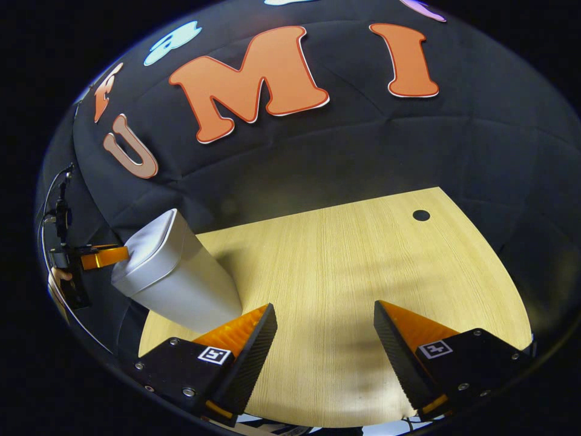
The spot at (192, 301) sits 32.8 centimeters from the camera.
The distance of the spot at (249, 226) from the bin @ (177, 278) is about 47.3 centimeters.
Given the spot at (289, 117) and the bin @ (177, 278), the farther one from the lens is the spot at (289, 117).
